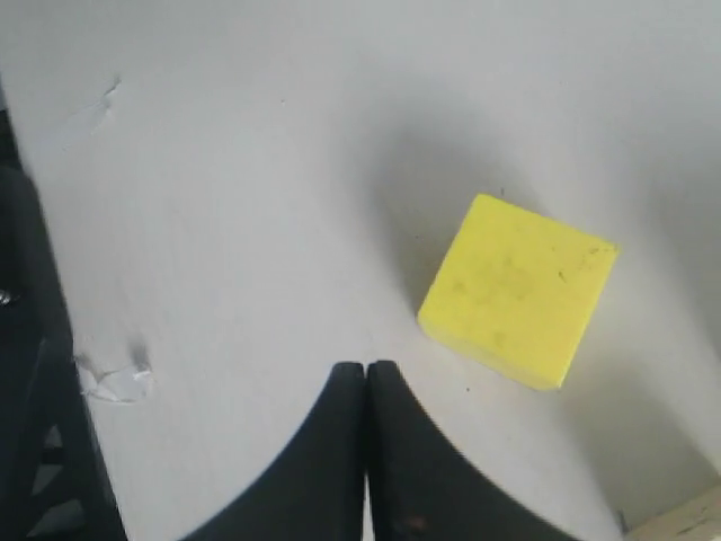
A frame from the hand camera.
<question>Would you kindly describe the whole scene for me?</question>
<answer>A yellow cube with a few small dark marks rests on a white surface, with soft shadows around it. Two dark, pointed gripper fingers reach in from the bottom edge. A black object runs along the left side near a torn white scrap, and part of a tan object shows in the bottom right corner.</answer>
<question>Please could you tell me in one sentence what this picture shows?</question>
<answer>The picture shows a close view of a yellow cube on a white surface, with a dark two-fingered gripper pointing in from the bottom edge.</answer>
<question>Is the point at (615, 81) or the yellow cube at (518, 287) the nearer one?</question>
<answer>the yellow cube at (518, 287)</answer>
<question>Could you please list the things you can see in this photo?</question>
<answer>Yellow cube, dark gripper fingers, white surface, torn white scrap, black object, tan object</answer>
